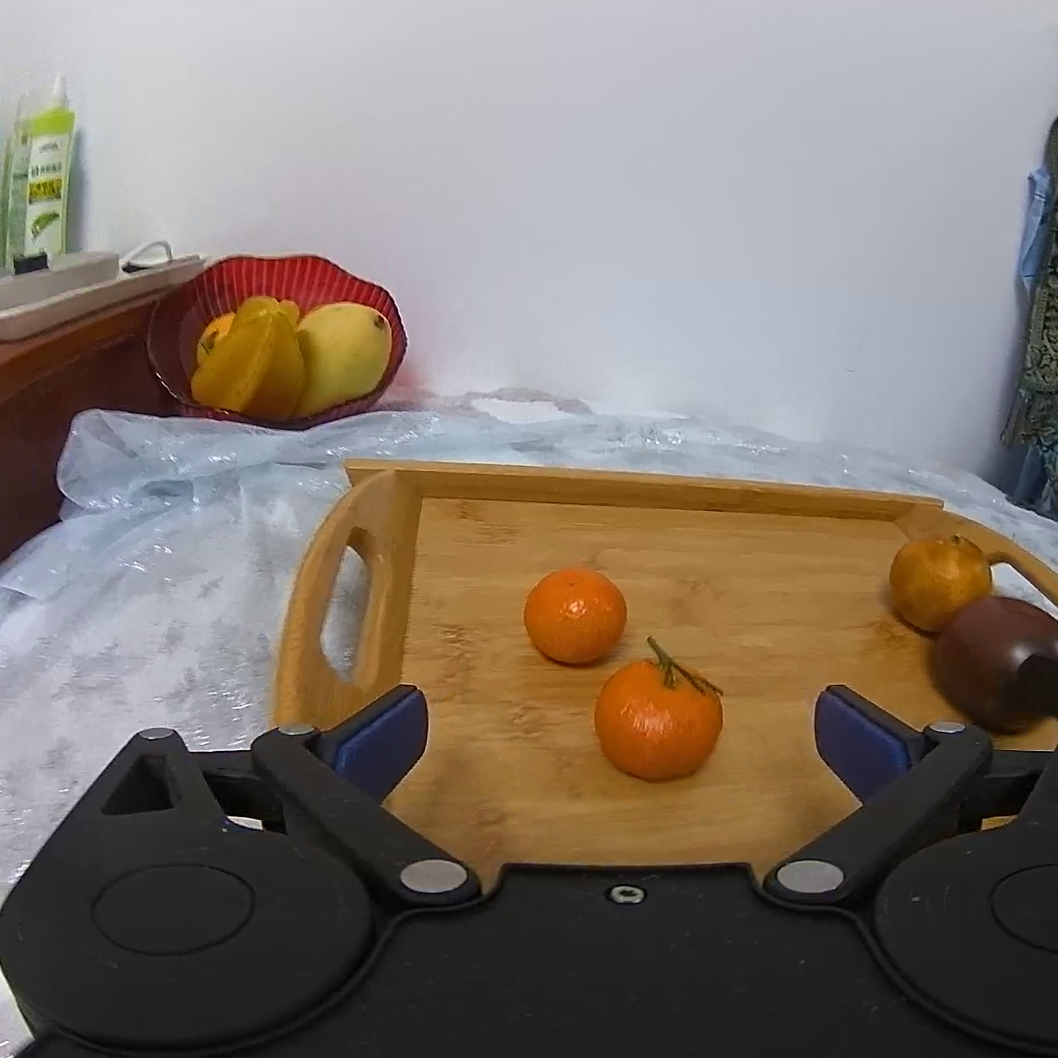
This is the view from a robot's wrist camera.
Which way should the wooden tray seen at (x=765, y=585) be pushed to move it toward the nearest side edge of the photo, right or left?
Right.
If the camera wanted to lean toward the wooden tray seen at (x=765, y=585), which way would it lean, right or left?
Right.
